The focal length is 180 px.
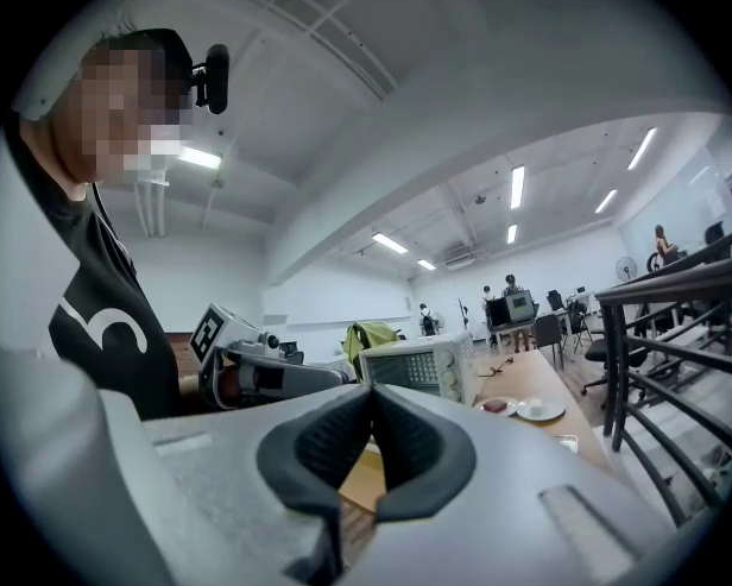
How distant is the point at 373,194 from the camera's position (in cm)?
150.6

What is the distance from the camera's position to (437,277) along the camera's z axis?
6.124 metres

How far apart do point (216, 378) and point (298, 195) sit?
280.8cm

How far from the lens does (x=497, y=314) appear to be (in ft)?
8.656

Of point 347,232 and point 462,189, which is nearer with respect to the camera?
point 347,232

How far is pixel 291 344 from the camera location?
235.4 cm

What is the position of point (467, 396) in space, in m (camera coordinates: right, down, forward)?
(0.324, 0.332, 0.478)

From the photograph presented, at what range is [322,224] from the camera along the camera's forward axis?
1958mm

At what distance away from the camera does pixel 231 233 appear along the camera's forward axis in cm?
266.1

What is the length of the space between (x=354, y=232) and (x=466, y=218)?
3.476 metres

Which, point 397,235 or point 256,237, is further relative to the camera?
point 397,235

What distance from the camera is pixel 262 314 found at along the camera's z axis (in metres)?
2.742

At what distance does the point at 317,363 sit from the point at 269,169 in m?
3.226

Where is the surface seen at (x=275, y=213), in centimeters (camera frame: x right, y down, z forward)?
(-160.3, -140.3, 285.2)

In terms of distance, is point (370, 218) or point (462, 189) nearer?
point (370, 218)

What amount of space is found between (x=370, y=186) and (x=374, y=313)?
3593 millimetres

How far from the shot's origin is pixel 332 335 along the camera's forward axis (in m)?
3.698

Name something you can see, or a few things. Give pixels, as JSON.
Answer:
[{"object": "oven", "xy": [420, 364]}]
